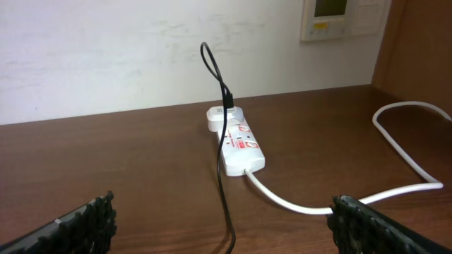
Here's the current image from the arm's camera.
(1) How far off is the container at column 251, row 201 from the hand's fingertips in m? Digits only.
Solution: Not in frame.
